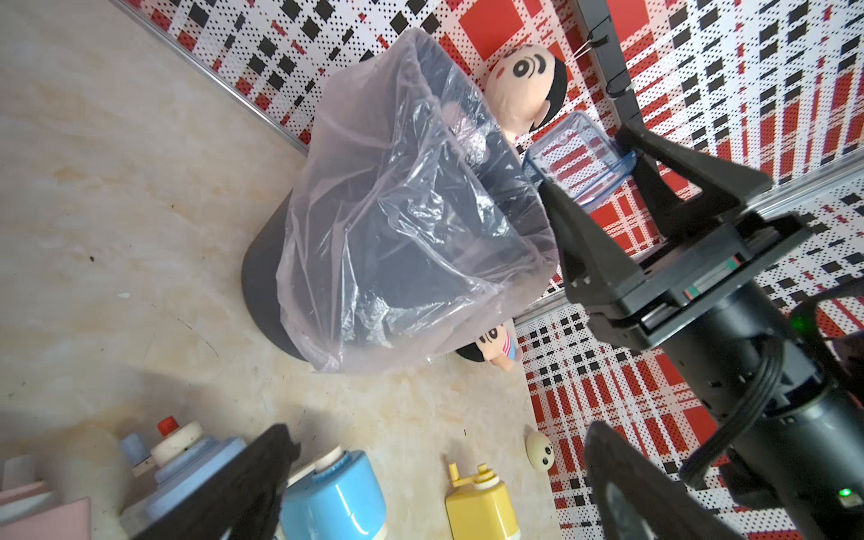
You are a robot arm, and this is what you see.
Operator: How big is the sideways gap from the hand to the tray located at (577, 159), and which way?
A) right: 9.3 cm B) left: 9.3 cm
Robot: A
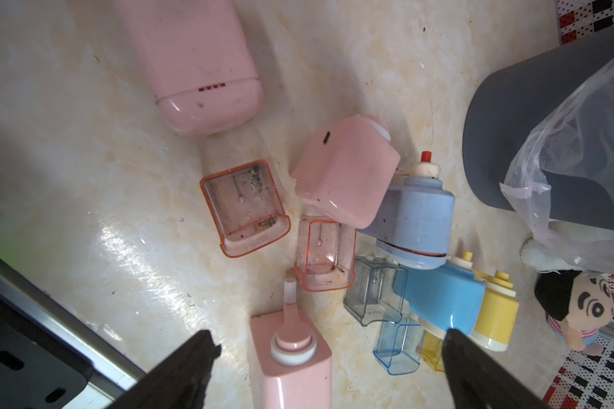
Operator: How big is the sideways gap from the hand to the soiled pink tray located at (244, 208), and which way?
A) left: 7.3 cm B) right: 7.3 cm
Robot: A
